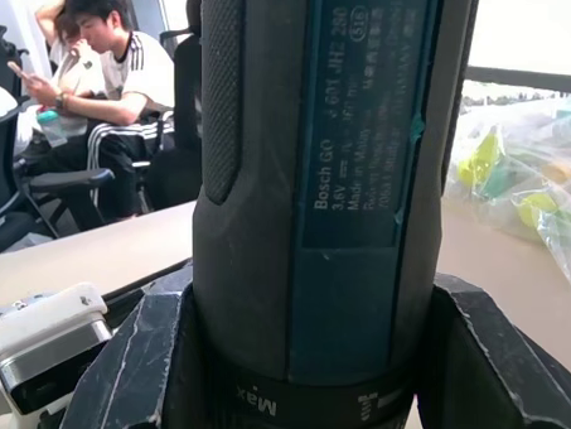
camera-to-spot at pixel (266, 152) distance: 6.1 centimetres
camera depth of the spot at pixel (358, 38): 5.7 centimetres
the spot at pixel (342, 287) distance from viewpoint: 6.5 centimetres
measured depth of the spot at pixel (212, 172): 6.6 centimetres
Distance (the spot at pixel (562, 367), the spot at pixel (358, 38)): 4.8 centimetres
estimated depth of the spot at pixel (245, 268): 6.6 centimetres
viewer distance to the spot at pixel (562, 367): 6.3 centimetres
